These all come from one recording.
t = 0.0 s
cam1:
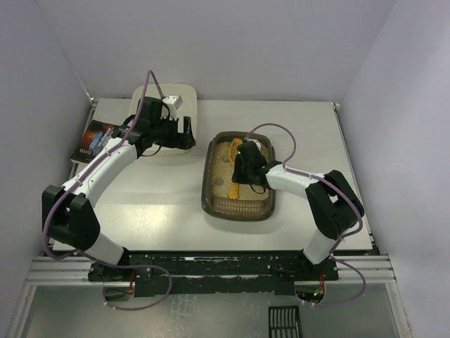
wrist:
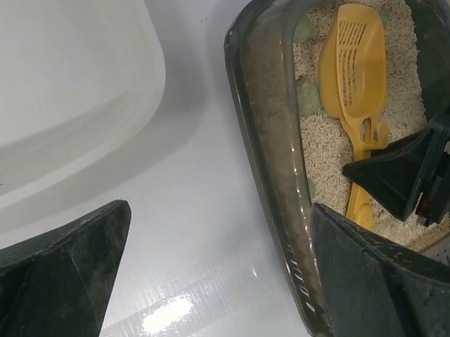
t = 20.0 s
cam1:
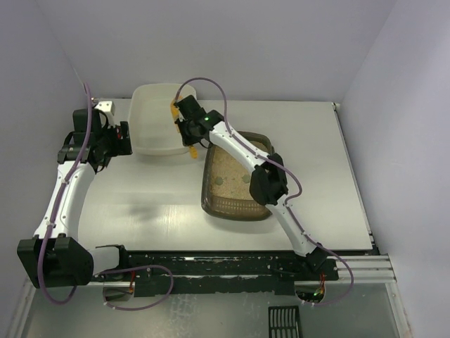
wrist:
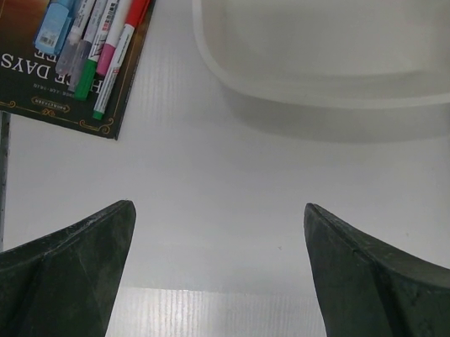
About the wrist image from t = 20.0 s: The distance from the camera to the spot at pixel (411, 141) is 0.352 m.
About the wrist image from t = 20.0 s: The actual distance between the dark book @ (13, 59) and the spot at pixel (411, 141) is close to 0.425 m.
